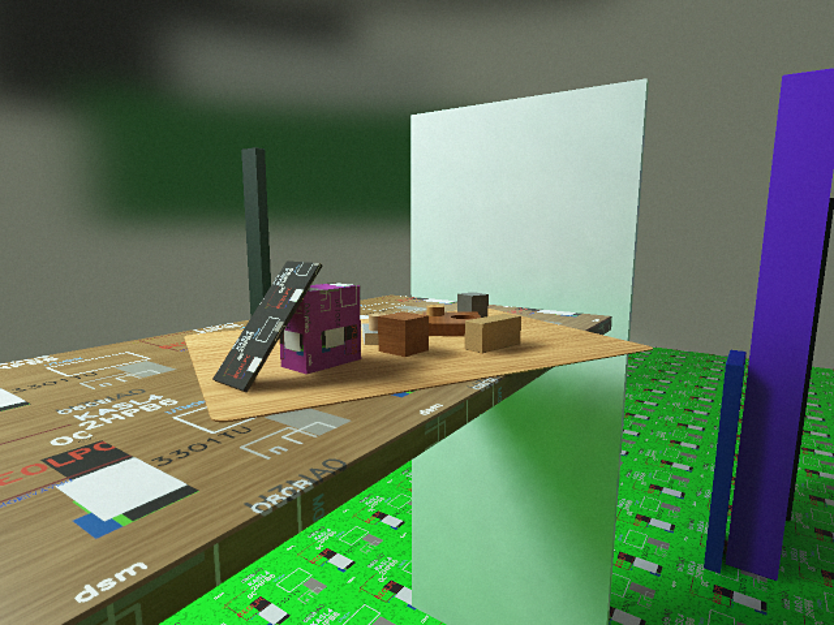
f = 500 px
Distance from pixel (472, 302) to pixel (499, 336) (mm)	206 mm
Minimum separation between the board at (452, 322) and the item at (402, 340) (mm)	66 mm
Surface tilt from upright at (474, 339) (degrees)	0°
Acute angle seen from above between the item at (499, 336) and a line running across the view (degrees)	42°
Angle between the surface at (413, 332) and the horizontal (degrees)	90°
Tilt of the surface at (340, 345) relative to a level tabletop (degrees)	90°
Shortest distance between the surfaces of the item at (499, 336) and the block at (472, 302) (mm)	153 mm
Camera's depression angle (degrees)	10°
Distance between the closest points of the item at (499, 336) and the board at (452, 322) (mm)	36 mm
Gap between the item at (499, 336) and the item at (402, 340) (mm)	49 mm
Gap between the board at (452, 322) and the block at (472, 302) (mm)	18 mm
